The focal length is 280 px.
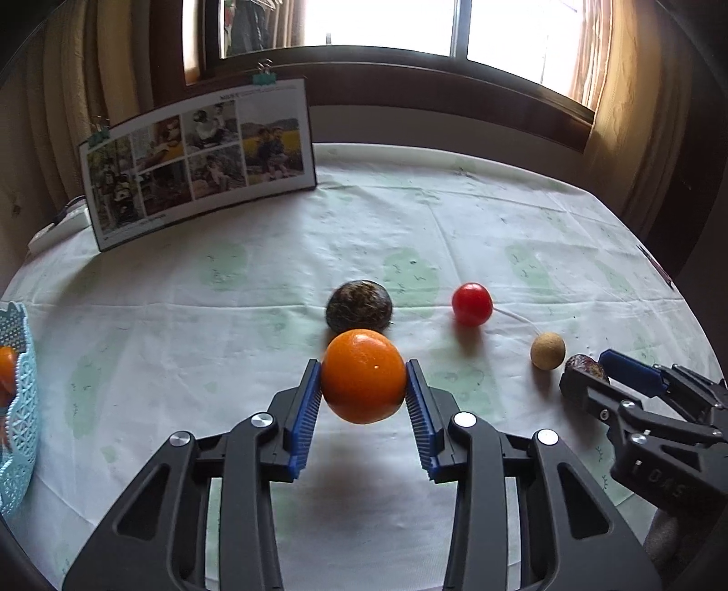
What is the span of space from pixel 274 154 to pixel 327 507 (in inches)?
12.82

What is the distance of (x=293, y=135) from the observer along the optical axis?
0.276 metres

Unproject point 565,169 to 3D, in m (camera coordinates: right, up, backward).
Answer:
(0.645, 0.404, -0.640)

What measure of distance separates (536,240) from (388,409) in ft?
0.889

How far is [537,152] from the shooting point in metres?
0.614

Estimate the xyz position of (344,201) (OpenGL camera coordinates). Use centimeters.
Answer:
(-1.9, 10.5, -29.2)

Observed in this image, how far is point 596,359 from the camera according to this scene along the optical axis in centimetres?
15.8

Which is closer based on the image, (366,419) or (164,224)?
(366,419)

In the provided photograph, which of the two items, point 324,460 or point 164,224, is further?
point 164,224

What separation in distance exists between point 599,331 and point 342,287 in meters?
0.225

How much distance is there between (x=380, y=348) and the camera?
0.109 meters

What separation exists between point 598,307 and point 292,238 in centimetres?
30.0

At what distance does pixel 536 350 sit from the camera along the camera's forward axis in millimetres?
153

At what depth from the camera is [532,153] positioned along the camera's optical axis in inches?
24.42

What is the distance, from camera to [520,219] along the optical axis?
0.974 feet

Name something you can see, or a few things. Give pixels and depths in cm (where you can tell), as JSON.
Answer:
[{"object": "photo board", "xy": [200, 159], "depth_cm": 24.5}, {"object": "round table", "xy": [500, 204], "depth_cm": 31.8}, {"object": "dark round fruit", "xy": [359, 306], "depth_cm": 16.2}, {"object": "small tan fruit", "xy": [548, 350], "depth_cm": 14.7}, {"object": "red tomato", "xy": [472, 303], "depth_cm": 17.0}, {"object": "blue lattice basket", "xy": [16, 404]}]

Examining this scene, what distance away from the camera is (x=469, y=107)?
558 millimetres

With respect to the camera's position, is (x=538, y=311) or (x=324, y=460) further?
(x=538, y=311)
